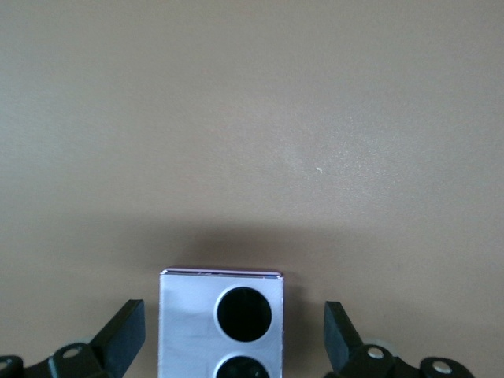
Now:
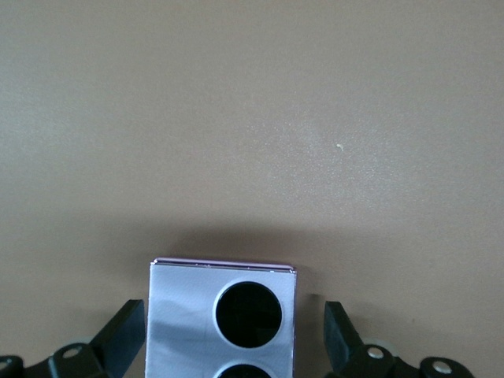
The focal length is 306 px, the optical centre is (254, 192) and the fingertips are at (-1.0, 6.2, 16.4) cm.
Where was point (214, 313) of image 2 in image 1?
[215, 314]
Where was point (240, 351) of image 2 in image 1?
[238, 345]
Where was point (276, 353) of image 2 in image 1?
[268, 345]
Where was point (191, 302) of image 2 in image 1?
[196, 305]
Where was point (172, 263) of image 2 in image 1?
[178, 272]
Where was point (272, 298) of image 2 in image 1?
[263, 300]
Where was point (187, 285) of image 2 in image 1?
[192, 291]
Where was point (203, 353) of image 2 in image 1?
[207, 348]
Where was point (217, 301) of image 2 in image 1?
[217, 304]
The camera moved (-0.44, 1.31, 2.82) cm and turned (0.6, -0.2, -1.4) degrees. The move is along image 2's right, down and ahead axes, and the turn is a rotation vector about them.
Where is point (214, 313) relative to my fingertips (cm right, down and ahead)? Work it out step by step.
In image 1: (215, 314)
Lens distortion: small
Without the rotation = (215, 314) rotated by (-0.6, 0.2, 1.4) degrees = (213, 317)
Disparity in y = 317 − 313 = 4 px, too small to triangulate
Depth by eye ≈ 15.0 cm
Right of the camera = (x − centre x) × depth ÷ focal length = (214 − 254) × 15.0 ÷ 306 = -2.0 cm
Down from the camera = (y − centre y) × depth ÷ focal length = (313 − 192) × 15.0 ÷ 306 = 5.9 cm
From the fingertips = (right, down, depth) − fingertips = (-2.0, 5.9, 15.0) − (-1.0, 6.2, 16.4) = (-1.0, -0.3, -1.4) cm
Between the fingers? yes
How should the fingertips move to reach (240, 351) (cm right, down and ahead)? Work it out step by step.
In image 1: (238, 345)
Lens distortion: small
Without the rotation = (238, 345) rotated by (-0.6, 0.2, 1.4) degrees = (235, 349)
Disparity in x = 235 − 240 = -5 px, too small to triangulate
Depth by eye ≈ 14.8 cm
Right of the camera = (x − centre x) × depth ÷ focal length = (240 − 254) × 14.8 ÷ 306 = -0.7 cm
Down from the camera = (y − centre y) × depth ÷ focal length = (351 − 192) × 14.8 ÷ 306 = 7.7 cm
From the fingertips = (right, down, depth) − fingertips = (-0.7, 7.7, 14.8) − (-1.0, 6.2, 16.4) = (0.3, 1.5, -1.6) cm
Between the fingers? maybe
